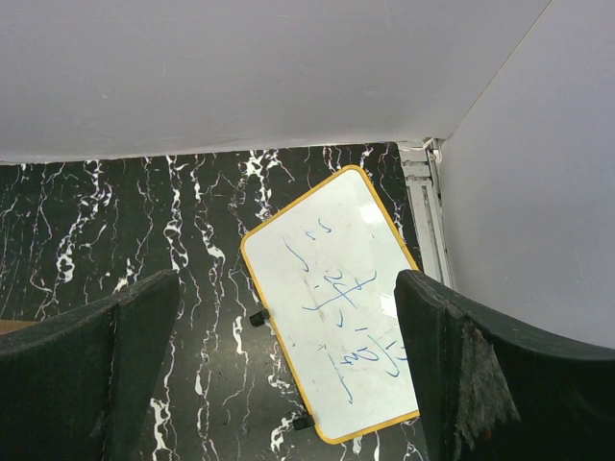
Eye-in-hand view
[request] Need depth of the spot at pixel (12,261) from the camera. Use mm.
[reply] 548 millimeters.
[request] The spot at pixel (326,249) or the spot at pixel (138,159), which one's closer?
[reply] The spot at pixel (326,249).
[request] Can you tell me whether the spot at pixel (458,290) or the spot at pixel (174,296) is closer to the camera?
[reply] The spot at pixel (174,296).
